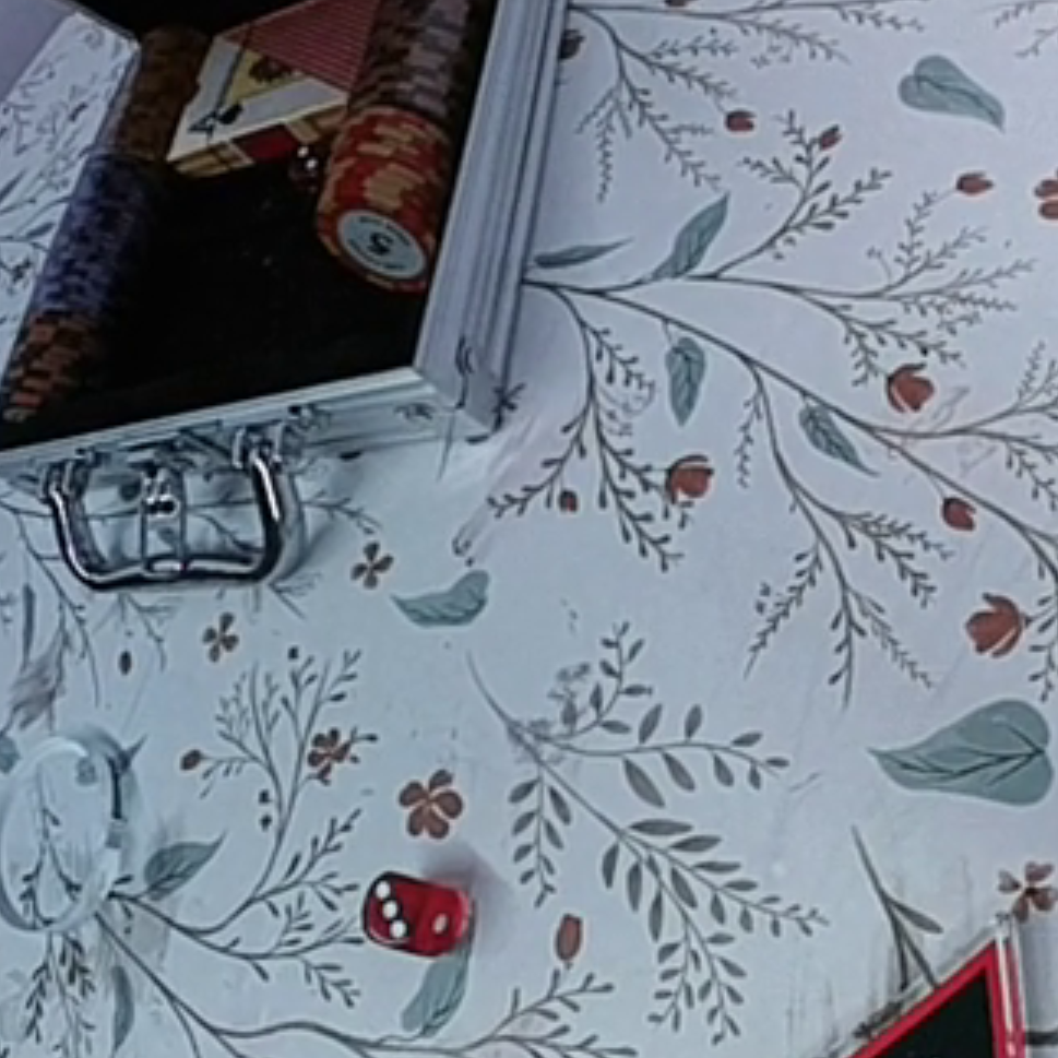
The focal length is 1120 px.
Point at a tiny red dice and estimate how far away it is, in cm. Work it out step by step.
Location: (411, 915)
Endpoints: (364, 905), (466, 928)
Size in the image = √((466 − 364)² + (928 − 905)²) = 105 px
Actual size ≈ 2.3 cm
Distance = focal length × actual size / size in the image = 1120 × 2.3 / 105 = 24.5 cm
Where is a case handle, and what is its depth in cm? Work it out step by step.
Location: (168, 558)
Endpoints: (165, 465), (178, 582)
Size in the image = √((178 − 165)² + (582 − 465)²) = 118 px
Actual size ≈ 3.5 cm
Distance = focal length × actual size / size in the image = 1120 × 3.5 / 118 = 33.2 cm
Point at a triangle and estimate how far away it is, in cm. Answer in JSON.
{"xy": [954, 1046], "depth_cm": 16.4}
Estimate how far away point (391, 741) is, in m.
0.267
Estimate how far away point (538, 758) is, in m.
0.241
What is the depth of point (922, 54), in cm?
23.4
